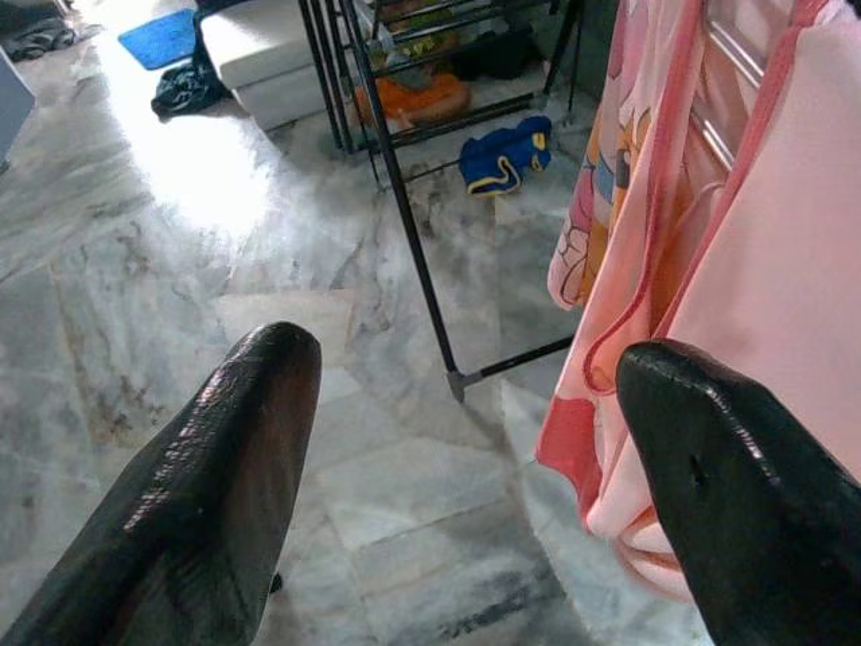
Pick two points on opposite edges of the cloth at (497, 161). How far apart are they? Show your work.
Physical size ≈ 21.2 cm
Edge pixels: (462, 174), (547, 144)
Apparent size = √((547 − 462)² + (174 − 144)²) = 90 px
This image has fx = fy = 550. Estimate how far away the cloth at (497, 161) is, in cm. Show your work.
Depth = focal length × physical size ÷ apparent size = 550 × 21.2 ÷ 90 = 129.6 cm
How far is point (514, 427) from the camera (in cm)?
89.1
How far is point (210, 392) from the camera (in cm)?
7.1
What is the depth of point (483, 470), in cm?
85.7
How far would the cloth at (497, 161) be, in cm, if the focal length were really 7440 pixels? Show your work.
Depth = focal length × physical size ÷ apparent size = 7440 × 21.2 ÷ 90 = 1752.5 cm
